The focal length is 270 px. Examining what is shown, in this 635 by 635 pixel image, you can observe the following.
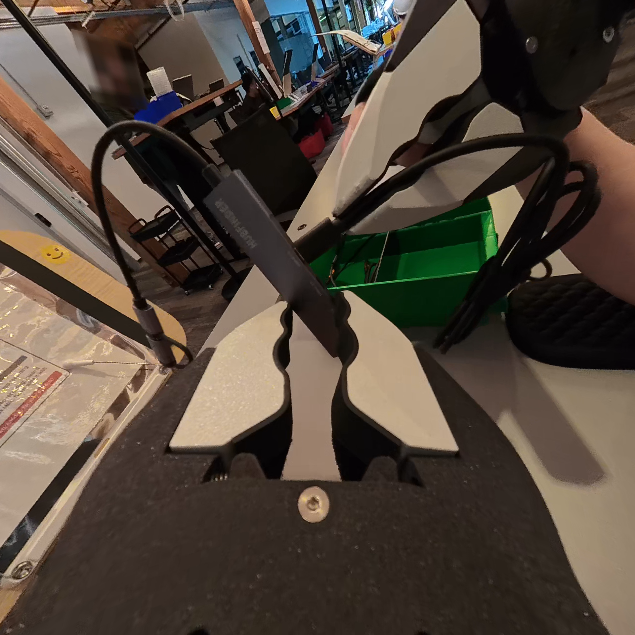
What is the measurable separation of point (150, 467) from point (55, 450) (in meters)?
0.32

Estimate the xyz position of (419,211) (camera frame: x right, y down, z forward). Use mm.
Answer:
(46, -48, 121)

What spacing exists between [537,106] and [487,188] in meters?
0.04

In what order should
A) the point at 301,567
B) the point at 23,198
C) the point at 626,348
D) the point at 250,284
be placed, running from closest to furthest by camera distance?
1. the point at 301,567
2. the point at 626,348
3. the point at 250,284
4. the point at 23,198

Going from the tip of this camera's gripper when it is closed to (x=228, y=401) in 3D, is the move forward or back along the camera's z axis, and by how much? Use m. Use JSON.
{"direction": "back", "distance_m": 0.070}

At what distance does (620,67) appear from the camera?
2107 millimetres

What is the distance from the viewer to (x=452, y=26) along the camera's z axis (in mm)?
105

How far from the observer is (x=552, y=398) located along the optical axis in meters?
0.27

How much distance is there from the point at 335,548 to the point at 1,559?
0.35 meters

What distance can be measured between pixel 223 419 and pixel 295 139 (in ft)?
17.00

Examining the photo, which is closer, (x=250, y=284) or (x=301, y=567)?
(x=301, y=567)

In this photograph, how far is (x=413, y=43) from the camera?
4.08 inches

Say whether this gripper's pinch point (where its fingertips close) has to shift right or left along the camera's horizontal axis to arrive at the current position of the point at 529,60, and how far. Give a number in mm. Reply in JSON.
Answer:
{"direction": "right", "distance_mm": 91}

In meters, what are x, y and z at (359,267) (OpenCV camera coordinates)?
(0.087, -0.102, 0.546)

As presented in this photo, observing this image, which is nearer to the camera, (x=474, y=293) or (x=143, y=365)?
(x=474, y=293)

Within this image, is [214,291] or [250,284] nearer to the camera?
[250,284]

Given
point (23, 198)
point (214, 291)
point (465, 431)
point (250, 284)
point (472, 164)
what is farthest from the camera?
point (23, 198)

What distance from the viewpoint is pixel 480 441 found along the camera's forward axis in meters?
0.06

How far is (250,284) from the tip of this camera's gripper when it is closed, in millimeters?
594

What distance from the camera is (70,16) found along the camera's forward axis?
12.618ft

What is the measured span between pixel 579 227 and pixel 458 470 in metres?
0.14

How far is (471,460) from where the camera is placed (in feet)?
0.20

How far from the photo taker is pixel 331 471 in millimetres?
306

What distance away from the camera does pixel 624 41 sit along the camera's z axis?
7.709 feet

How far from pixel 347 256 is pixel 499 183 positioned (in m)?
0.43

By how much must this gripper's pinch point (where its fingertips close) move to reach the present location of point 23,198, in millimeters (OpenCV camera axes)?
(-3171, -1270, 2728)

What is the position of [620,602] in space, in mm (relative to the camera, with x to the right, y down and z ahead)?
(200, 189, 176)
